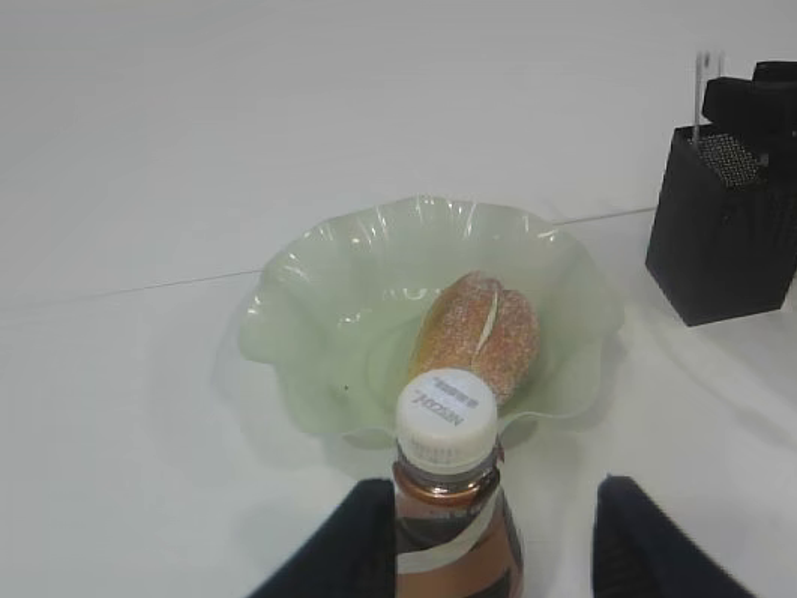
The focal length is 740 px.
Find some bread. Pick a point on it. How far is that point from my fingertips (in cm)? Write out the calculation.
Where the fingertips would meet: pixel (495, 530), depth ≈ 12.0 cm
Bread: pixel (482, 329), depth ≈ 40.2 cm
Forward = object depth − fingertip depth = 40.2 − 12.0 = 28.2 cm
Right of the fingertips ≈ -0.2 cm
Down from the fingertips ≈ -3.5 cm
Distance = √(forward² + right² + down²) = √(28.2² + (-0.2)² + (-3.5)²) = 28.4 cm
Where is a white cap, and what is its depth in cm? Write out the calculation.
Location: (445, 406)
Edge pixels: (447, 370), (447, 474)
Size in the image = 474 − 370 = 104 px
Real size ≈ 3.3 cm
Distance from the camera = focal length × real size / size in the image = 740 × 3.3 / 104 = 23.5 cm
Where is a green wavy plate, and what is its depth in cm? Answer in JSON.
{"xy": [341, 301], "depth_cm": 48.2}
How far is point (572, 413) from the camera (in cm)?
37.5
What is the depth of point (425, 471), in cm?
23.1
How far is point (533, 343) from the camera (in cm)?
42.4
